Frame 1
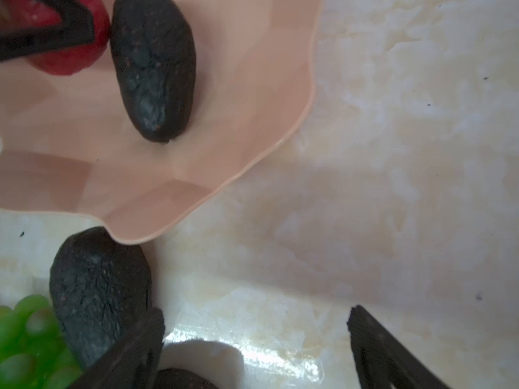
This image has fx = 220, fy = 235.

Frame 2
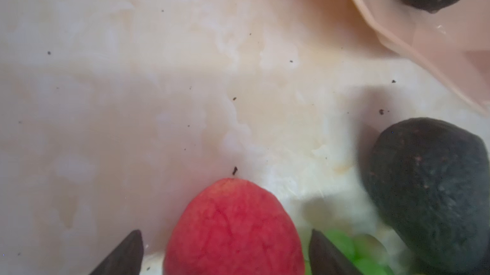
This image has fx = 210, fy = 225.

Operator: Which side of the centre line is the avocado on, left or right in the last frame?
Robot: Right.
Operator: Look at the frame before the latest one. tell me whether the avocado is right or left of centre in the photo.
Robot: Left.
